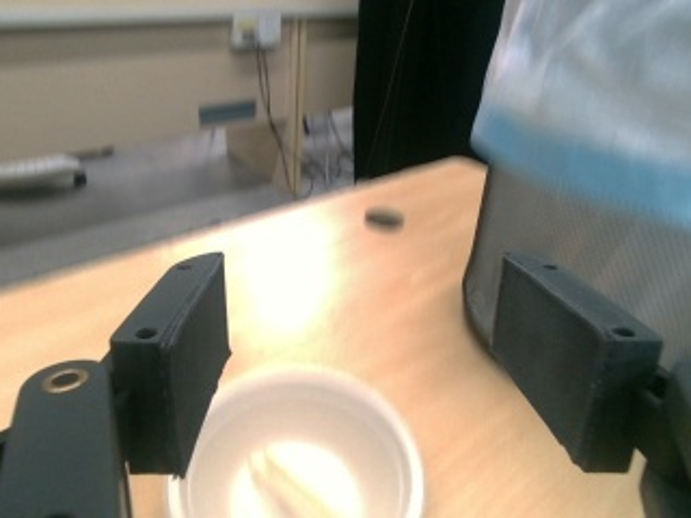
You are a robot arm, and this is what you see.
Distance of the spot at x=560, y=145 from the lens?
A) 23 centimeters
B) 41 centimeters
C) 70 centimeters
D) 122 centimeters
A) 23 centimeters
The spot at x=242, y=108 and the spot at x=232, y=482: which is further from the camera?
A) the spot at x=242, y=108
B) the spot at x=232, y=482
A) the spot at x=242, y=108
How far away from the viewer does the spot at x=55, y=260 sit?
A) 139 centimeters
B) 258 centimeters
A) 139 centimeters
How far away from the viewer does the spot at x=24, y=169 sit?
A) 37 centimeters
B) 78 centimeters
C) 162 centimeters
C) 162 centimeters
